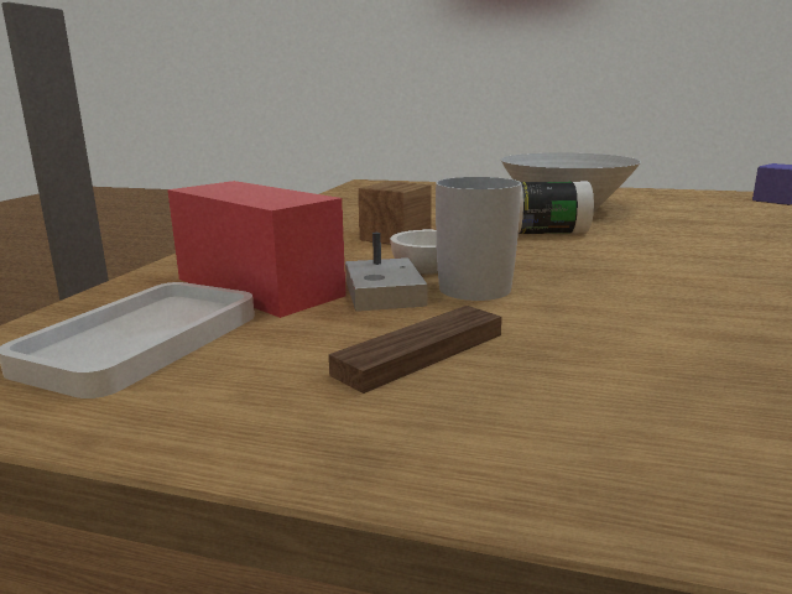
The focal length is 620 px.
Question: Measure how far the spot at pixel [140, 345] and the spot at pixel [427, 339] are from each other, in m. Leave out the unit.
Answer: 0.158

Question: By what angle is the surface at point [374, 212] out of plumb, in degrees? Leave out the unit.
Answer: 0

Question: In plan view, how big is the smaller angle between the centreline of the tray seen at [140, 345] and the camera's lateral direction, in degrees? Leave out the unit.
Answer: 66

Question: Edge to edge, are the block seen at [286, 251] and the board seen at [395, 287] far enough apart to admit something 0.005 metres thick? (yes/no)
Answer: No.

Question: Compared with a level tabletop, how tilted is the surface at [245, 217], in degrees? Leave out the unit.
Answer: 90

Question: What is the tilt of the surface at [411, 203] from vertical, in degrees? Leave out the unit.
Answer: 0

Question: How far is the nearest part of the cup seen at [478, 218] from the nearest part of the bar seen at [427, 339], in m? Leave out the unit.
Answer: 0.043

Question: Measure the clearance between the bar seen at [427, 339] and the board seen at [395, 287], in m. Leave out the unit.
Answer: 0.039

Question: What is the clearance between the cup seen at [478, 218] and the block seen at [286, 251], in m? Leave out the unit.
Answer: 0.064

